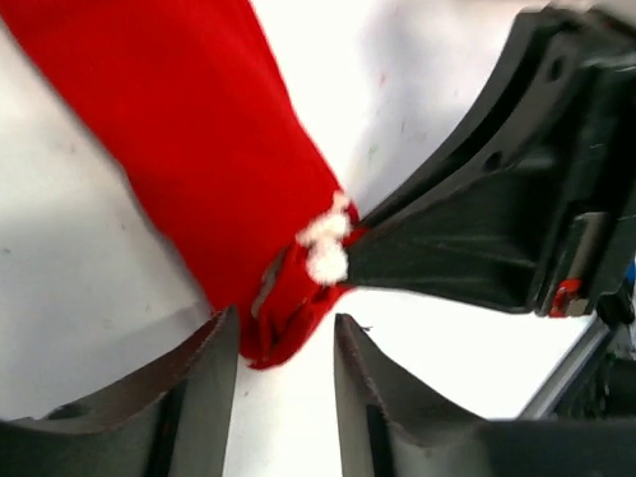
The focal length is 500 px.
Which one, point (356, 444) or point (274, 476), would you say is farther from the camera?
point (274, 476)

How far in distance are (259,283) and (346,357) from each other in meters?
0.08

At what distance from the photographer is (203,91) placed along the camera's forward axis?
171mm

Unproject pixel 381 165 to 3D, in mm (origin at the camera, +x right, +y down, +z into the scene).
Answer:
(33, -37, 260)

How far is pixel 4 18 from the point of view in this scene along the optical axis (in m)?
0.14

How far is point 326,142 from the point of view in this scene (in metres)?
0.23

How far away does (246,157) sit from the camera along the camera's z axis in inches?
7.21

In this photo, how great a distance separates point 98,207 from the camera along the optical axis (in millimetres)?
156

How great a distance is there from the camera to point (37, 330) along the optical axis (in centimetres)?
14.2

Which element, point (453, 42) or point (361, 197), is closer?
point (361, 197)

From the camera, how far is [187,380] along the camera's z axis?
0.289 feet

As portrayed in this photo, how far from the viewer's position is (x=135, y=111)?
0.522 feet

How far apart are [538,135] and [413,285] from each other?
7.6 centimetres

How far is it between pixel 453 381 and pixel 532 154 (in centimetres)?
18.0

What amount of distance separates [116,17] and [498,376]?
0.32m

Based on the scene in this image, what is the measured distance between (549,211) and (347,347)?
10.2 centimetres

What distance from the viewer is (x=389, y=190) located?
10.40 inches

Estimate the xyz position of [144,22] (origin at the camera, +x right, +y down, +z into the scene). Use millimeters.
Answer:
(-54, -68, 157)

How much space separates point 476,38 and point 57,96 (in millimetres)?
273

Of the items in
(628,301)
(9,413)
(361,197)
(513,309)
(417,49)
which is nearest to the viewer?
(9,413)

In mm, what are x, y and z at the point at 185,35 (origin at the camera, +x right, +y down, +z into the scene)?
(-43, -67, 165)

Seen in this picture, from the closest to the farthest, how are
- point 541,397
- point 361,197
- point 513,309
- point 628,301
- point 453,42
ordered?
point 513,309 → point 361,197 → point 453,42 → point 541,397 → point 628,301

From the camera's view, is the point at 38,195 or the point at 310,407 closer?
the point at 38,195
